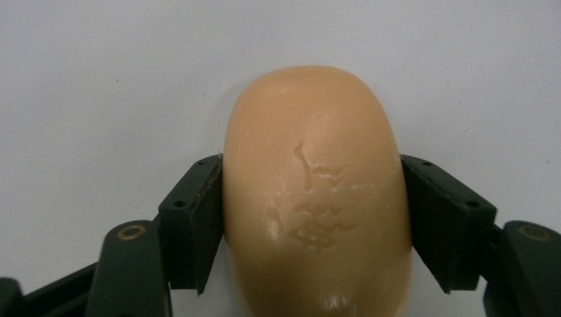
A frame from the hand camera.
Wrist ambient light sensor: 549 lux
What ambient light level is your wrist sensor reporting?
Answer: My wrist sensor is reporting 549 lux.
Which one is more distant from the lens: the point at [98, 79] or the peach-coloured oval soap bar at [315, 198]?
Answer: The more distant is the point at [98, 79].
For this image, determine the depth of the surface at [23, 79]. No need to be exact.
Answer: The surface at [23, 79] sits about 117 mm away.
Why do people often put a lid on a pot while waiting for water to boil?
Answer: A lid traps heat and steam, so the water boils sooner.
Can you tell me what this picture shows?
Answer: A smooth, peach-coloured oval bar that looks like soap, with characters pressed into its top, sits between the dark jaws of my gripper over a plain pale surface.
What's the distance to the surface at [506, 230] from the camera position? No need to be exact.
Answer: Looks like 63 mm.
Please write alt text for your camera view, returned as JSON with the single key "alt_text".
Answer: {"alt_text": "Peach-coloured rounded bar with imprinted characters between two black gripper fingers on a plain pale surface"}
